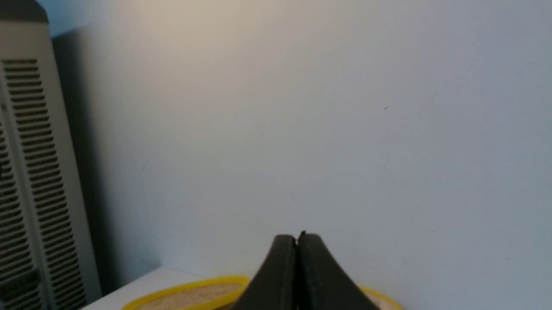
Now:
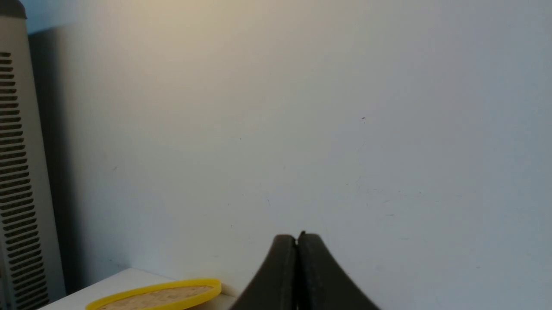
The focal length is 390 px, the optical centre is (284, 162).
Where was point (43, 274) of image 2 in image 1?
[79, 276]
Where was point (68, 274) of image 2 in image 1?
[103, 275]
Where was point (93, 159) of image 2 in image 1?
[121, 161]
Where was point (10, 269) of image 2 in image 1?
[49, 273]
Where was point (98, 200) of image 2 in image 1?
[127, 201]
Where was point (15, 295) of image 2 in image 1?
[55, 297]
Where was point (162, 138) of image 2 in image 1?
[187, 140]
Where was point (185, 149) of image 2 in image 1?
[209, 149]
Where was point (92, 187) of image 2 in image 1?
[122, 189]
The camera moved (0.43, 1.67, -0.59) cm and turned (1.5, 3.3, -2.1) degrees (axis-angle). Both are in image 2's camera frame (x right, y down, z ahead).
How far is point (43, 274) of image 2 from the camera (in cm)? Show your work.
In image 1: (79, 276)
Lens distortion: small
Without the rotation = (79, 276) rotated by (-1.5, -3.3, 2.1) degrees = (43, 283)
Disparity in y = 283 − 274 = 9 px, too small to triangulate
Depth ≈ 104.9 cm
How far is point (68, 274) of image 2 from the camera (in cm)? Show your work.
In image 1: (103, 275)
Lens distortion: small
Without the rotation = (103, 275) rotated by (-1.5, -3.3, 2.1) degrees = (69, 282)
Disparity in y = 282 − 274 = 8 px, too small to triangulate
Depth ≈ 128.3 cm
